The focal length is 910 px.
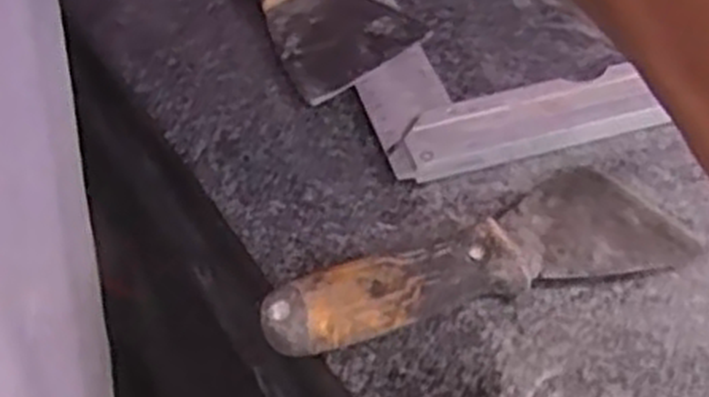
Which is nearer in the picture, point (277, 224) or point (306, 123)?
point (277, 224)

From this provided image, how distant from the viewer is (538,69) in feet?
1.51

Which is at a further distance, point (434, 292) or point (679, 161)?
point (679, 161)

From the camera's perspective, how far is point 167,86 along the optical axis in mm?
468

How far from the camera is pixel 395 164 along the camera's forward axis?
1.356ft

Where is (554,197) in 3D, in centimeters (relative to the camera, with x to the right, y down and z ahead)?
(8.4, 0.0, 39.2)

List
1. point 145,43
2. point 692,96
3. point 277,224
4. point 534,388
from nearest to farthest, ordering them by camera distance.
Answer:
point 692,96
point 534,388
point 277,224
point 145,43

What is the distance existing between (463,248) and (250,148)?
12.3 centimetres

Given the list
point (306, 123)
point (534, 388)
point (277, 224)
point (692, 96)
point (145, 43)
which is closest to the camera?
point (692, 96)

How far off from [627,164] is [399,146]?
0.335 feet

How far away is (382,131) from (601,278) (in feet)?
0.40

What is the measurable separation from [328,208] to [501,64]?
0.420 ft

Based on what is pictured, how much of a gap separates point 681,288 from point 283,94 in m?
0.21

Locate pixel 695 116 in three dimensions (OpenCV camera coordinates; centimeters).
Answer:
(9.1, -2.2, 25.0)

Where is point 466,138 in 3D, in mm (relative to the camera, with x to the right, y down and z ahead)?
(50, -27, 413)

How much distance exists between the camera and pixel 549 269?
0.37 meters

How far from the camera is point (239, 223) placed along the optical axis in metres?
0.40

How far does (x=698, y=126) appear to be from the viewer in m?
0.25

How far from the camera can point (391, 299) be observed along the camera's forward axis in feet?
1.15

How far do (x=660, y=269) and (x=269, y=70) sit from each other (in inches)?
8.47

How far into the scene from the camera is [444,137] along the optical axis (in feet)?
1.36

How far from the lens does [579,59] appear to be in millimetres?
468
